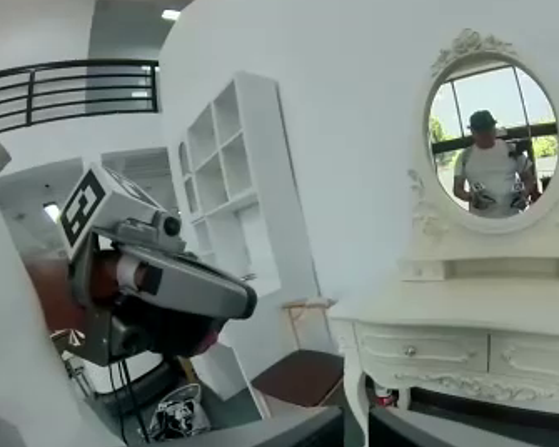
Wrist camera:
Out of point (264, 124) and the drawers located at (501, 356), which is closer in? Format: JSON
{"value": "drawers located at (501, 356)"}

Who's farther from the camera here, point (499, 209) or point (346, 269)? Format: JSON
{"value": "point (346, 269)"}

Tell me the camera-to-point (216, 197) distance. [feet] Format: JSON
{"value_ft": 6.4}

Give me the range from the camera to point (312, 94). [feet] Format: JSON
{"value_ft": 4.4}

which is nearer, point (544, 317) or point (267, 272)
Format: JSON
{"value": "point (544, 317)"}

